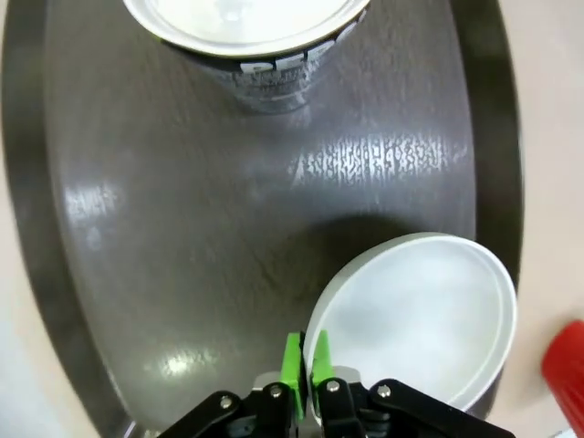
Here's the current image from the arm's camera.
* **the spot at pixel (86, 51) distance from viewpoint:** 14.4 centimeters.
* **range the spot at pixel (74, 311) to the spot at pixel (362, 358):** 17.1 centimeters.
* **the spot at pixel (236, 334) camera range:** 18.1 centimeters.
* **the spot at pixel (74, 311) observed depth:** 17.2 centimeters.
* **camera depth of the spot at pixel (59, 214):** 16.3 centimeters.
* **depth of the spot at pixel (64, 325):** 16.8 centimeters.
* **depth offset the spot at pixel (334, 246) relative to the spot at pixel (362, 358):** 2.3 centimeters.
